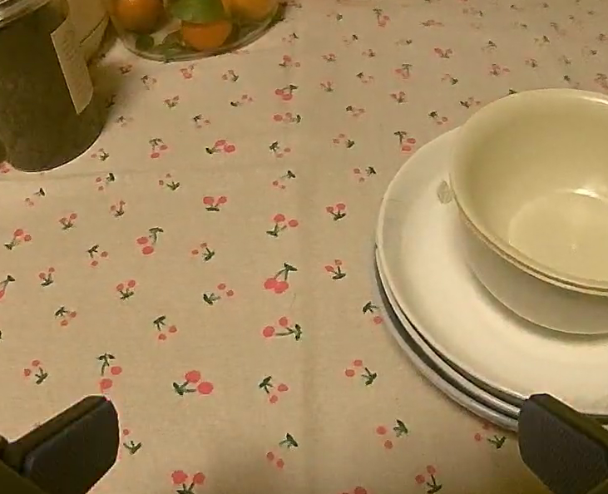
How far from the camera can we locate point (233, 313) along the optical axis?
11.75 inches

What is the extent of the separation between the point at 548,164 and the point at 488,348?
103 millimetres

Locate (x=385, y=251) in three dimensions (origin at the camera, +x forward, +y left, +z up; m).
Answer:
(0.275, -0.036, -0.002)

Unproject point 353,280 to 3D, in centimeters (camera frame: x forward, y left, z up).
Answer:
(30.9, -2.4, -1.7)

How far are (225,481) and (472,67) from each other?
343 millimetres

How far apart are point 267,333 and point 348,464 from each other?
7.6 centimetres

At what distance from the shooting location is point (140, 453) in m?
0.250

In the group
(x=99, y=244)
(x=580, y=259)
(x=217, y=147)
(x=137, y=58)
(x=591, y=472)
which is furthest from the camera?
(x=137, y=58)

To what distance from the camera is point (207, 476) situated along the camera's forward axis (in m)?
0.243

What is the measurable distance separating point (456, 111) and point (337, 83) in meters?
0.086

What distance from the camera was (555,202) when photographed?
0.965ft

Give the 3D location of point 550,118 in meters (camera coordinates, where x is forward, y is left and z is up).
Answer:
(0.281, -0.120, 0.063)

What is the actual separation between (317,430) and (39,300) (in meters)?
0.165

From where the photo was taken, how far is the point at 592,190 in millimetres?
291

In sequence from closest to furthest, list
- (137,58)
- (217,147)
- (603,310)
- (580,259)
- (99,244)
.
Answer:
(603,310), (580,259), (99,244), (217,147), (137,58)

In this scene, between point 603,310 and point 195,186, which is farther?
point 195,186

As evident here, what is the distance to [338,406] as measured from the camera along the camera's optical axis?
0.862ft

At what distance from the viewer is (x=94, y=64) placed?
0.466m

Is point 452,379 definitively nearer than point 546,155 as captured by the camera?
Yes

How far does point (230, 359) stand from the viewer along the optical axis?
281mm

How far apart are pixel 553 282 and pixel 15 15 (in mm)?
307

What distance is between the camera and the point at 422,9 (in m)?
0.502

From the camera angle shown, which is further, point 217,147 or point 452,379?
point 217,147
